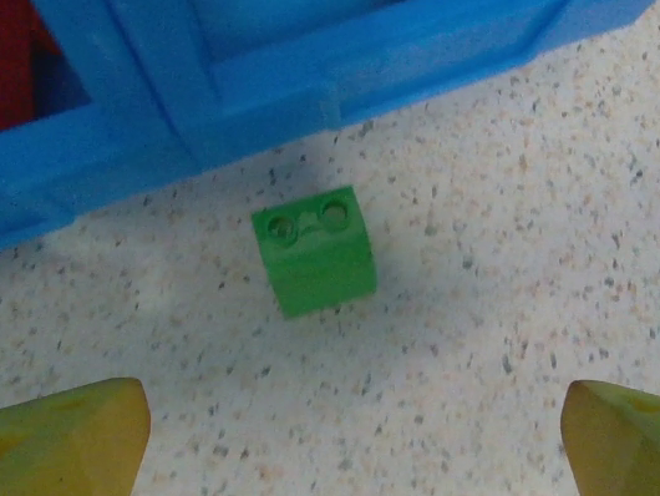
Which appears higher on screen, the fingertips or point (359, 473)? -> The fingertips
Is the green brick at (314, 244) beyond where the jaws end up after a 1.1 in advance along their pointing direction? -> Yes
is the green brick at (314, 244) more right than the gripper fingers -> No
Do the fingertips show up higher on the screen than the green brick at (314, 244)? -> No
